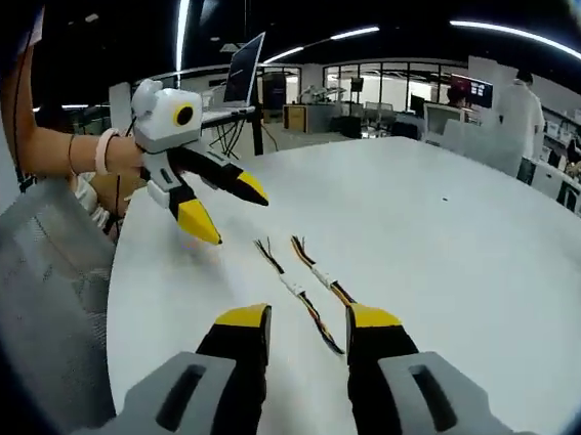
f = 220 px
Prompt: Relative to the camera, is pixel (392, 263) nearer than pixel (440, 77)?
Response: yes

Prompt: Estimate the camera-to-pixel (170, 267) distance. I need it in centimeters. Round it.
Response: roughly 24cm

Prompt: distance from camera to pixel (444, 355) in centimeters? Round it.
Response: roughly 12cm

